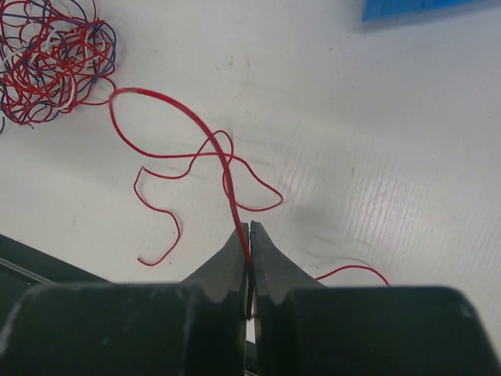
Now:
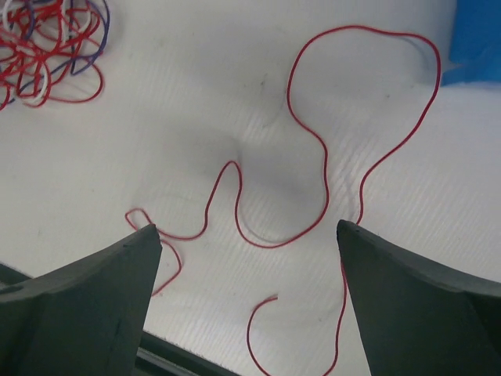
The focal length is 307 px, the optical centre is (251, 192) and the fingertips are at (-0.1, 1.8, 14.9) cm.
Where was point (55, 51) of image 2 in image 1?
[81, 69]
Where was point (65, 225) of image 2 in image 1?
[92, 209]
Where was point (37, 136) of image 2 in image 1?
[69, 137]
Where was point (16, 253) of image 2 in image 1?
[58, 242]
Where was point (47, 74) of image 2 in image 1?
[74, 85]
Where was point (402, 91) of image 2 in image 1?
[341, 42]
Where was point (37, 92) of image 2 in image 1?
[68, 100]
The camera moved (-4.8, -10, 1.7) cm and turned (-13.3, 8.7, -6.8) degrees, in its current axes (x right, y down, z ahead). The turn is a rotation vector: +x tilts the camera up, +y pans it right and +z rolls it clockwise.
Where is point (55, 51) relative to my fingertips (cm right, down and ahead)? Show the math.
Same point in image 1: (81, 69)
Lens distortion: small
With the camera's turn undone = (81, 69) rotated by (13.3, -8.7, 6.8) degrees = (6, -74)
Disparity in y = -74 - 51 = -125 px
Pixels from centre = -74 - 192 = -266 px
Depth = (focal length * move down - pixels from centre * move ahead) / disparity = (307 * (-10) - (-266) * 1.7) / (-125) = (-3070 - (-452.2)) / (-125) = -2617.8 / (-125) = 20.9 cm
Right of the camera ≈ -13.5 cm
Down from the camera ≈ -9.8 cm
Offset = (right, down, depth) - fingertips = (-13.5, -9.8, 20.9) - (-0.1, 1.8, 14.9) = (-13.4, -11.6, 6.0) cm
Between the fingers? no
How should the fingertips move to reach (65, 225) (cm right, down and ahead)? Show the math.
Same point in image 1: (92, 209)
Lens distortion: small
With the camera's turn undone = (92, 209) rotated by (13.3, -8.7, 6.8) degrees = (26, 111)
Disparity in y = 111 - 225 = -114 px
Pixels from centre = 111 - 192 = -81 px
Depth = (focal length * move down - pixels from centre * move ahead) / disparity = (307 * (-10) - (-81) * 1.7) / (-114) = (-3070 - (-137.7)) / (-114) = -2932.3 / (-114) = 25.7 cm
Right of the camera ≈ -15.8 cm
Down from the camera ≈ 2.8 cm
Offset = (right, down, depth) - fingertips = (-15.8, 2.8, 25.7) - (-0.1, 1.8, 14.9) = (-15.7, 1.0, 10.8) cm
Between the fingers? no
